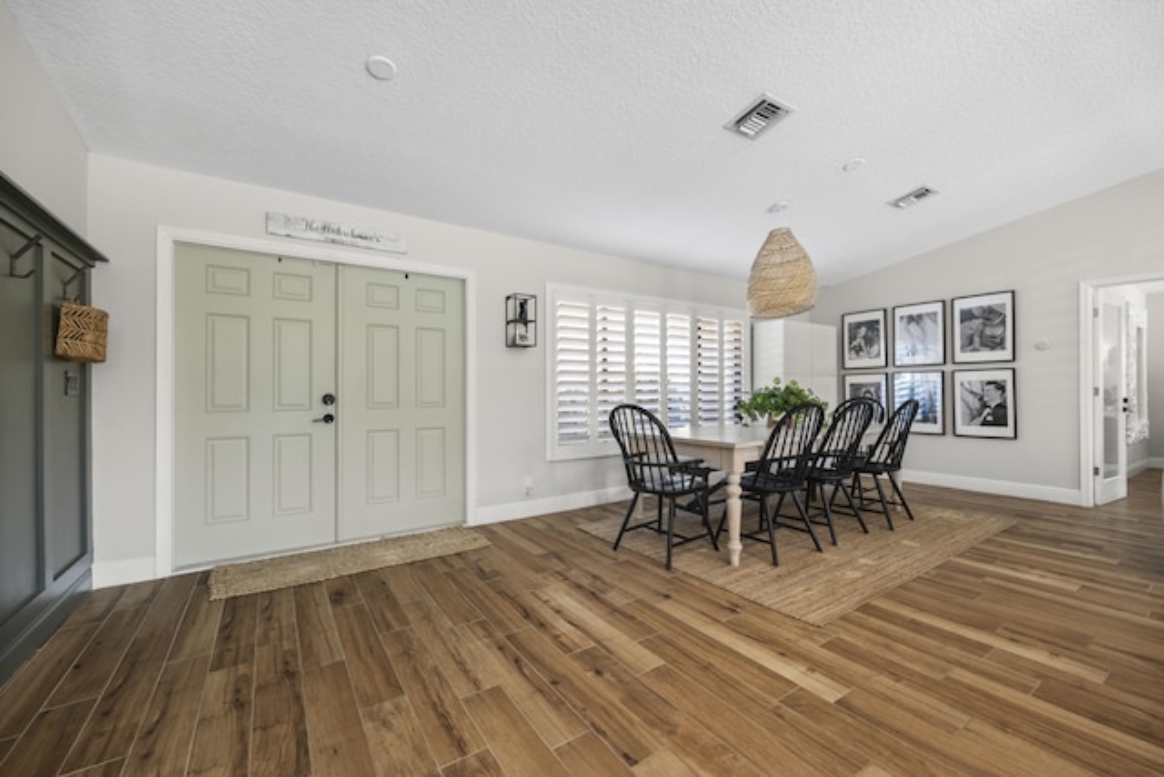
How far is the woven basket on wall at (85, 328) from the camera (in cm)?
233.8
